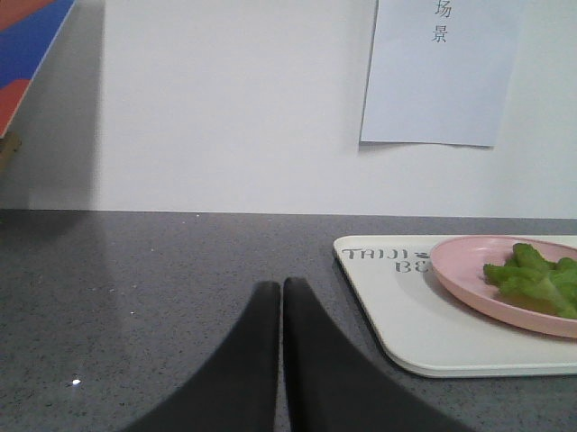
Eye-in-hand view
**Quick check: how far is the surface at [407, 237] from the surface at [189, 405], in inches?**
approx. 20.9 in

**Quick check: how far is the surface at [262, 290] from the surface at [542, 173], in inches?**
approx. 28.3 in

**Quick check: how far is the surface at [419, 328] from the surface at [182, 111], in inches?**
approx. 17.7 in

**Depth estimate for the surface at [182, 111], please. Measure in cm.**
approx. 65.7 cm

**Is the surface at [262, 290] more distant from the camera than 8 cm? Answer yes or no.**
yes

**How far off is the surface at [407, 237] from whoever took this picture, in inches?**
approx. 22.2 in

